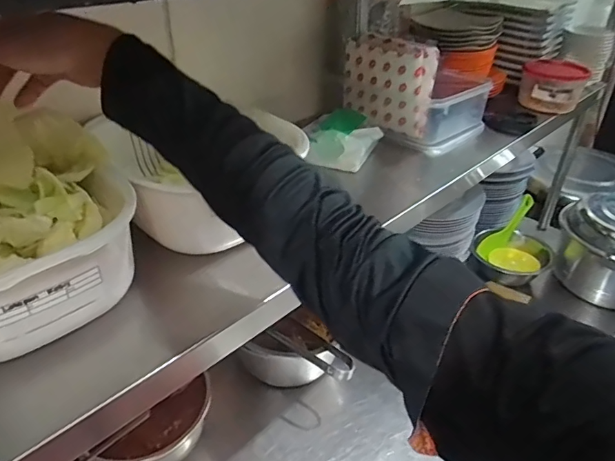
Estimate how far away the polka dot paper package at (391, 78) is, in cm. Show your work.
Edge pixels: (399, 37), (381, 127)
True span ≈ 13.5 cm
Span in pixels = √((399 - 381)² + (127 - 37)²) = 92 px
Focal length ≈ 470 px
Distance from the camera = focal length × true span / span in pixels = 470 × 13.5 / 92 = 69.0 cm
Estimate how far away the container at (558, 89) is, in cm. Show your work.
Edge pixels: (519, 85), (586, 85)
True span ≈ 11.7 cm
Span in pixels = 586 - 519 = 67 px
Distance from the camera = focal length × true span / span in pixels = 470 × 11.7 / 67 = 82.1 cm
